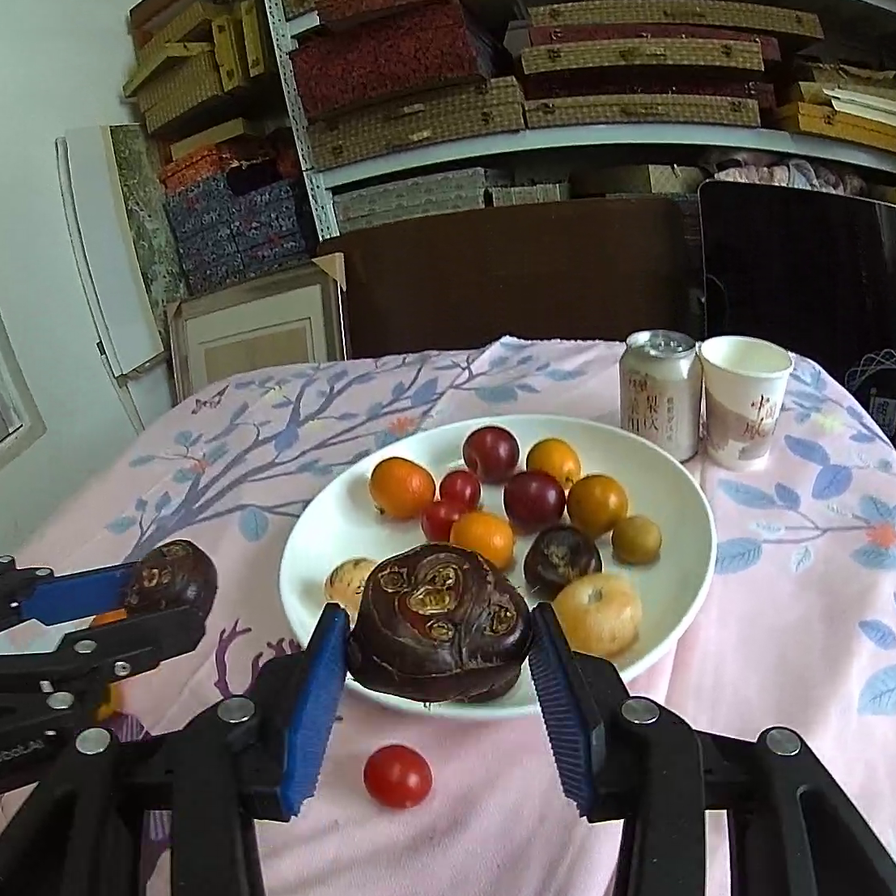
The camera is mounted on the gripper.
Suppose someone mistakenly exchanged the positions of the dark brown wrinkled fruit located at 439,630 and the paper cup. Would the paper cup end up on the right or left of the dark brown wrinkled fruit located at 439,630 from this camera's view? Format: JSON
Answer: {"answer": "left"}
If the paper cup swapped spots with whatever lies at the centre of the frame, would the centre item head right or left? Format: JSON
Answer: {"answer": "right"}
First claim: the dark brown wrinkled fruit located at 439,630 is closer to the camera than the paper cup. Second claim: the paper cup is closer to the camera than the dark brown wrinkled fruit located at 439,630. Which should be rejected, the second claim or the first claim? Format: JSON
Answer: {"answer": "the second claim"}
